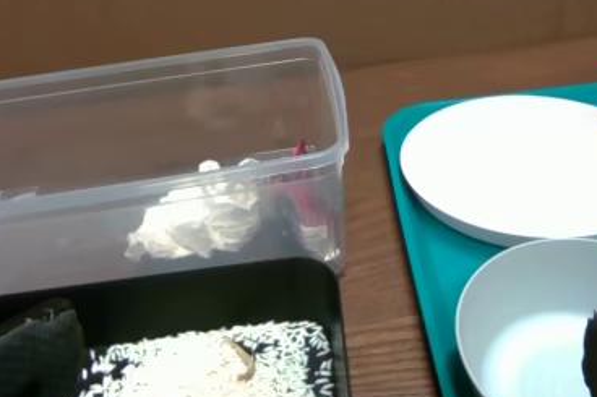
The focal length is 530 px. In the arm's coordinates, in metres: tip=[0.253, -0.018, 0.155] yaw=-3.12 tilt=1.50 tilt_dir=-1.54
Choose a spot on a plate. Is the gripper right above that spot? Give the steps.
Plate: at (528, 166)
Going straight down, the gripper lands: below the picture
Error right in the picture ≈ 0.133 m
Error up in the picture ≈ 0.271 m
Picture right, in the arm's axes = (cos(yaw), sin(yaw)) = (cos(-3.12), sin(-3.12)) = (-1.000, -0.022)
Picture up, in the arm's axes = (-sin(yaw), cos(yaw)) = (0.022, -1.000)
Move = error right × picture right + error up × picture up = 0.133 × (-1.000, -0.022) + 0.271 × (0.022, -1.000) = (-0.127, -0.274) m
New position = tip + move = (0.253, -0.018) + (-0.127, -0.274) = (0.126, -0.292) m
Distance to move = √((-0.127)² + (-0.274)²) = 0.302 m
Lined up (within 0.02 m)? 0.302 ≥ 0.02, so no
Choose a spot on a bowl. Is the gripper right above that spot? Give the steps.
Bowl: at (547, 320)
Going straight down, the gripper lands: below the picture
Error right in the picture ≈ 0.097 m
Error up in the picture ≈ 0.124 m
Picture right, in the arm's axes = (cos(yaw), sin(yaw)) = (cos(-3.12), sin(-3.12)) = (-1.000, -0.022)
Picture up, in the arm's axes = (-sin(yaw), cos(yaw)) = (0.022, -1.000)
Move = error right × picture right + error up × picture up = 0.097 × (-1.000, -0.022) + 0.124 × (0.022, -1.000) = (-0.094, -0.126) m
New position = tip + move = (0.253, -0.018) + (-0.094, -0.126) = (0.159, -0.144) m
Distance to move = √((-0.094)² + (-0.126)²) = 0.157 m
Lined up (within 0.02 m)? 0.157 ≥ 0.02, so no
